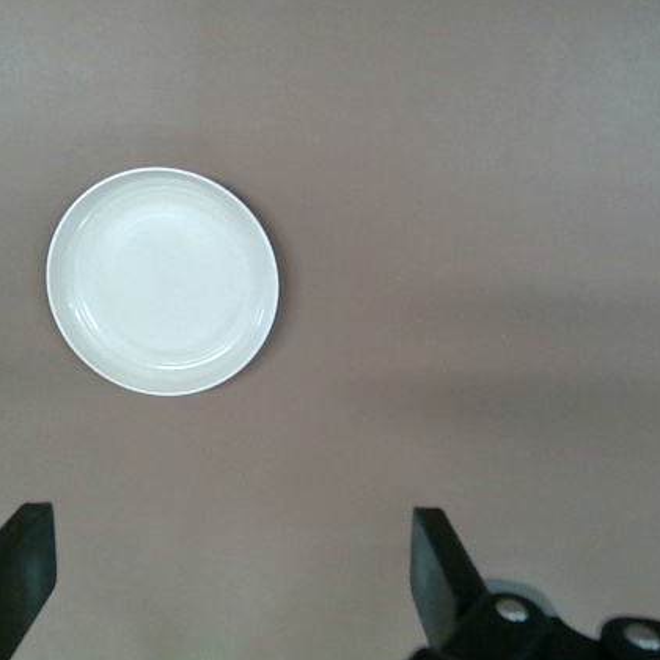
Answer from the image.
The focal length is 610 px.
teleop here, will the beige plate located at (162, 278) fit between the pads at 8.1 cm open?
a) No b) Yes
a
How far does the camera sit from the beige plate located at (162, 278)?
a) 198.6 cm b) 53.8 cm c) 381.5 cm d) 103.4 cm
b
